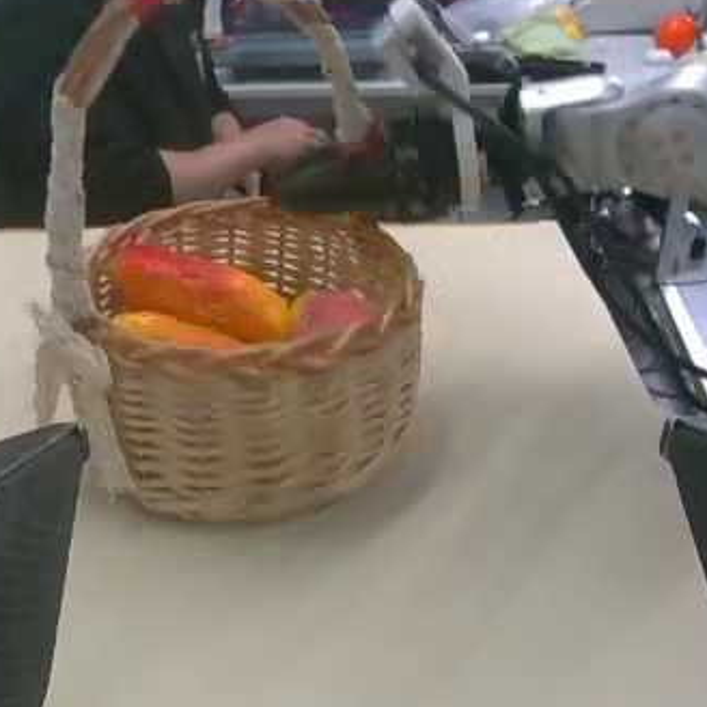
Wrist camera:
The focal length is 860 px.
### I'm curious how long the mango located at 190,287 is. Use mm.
It measures roughly 102 millimeters.

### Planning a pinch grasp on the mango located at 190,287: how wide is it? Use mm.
I'd say 35 millimeters.

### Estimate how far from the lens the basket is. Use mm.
384 millimeters.

